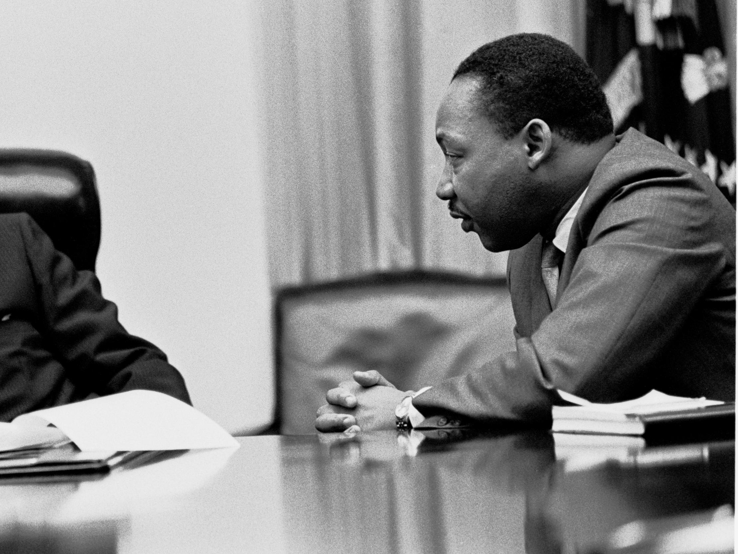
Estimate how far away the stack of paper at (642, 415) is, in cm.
307.0
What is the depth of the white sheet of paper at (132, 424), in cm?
318.7
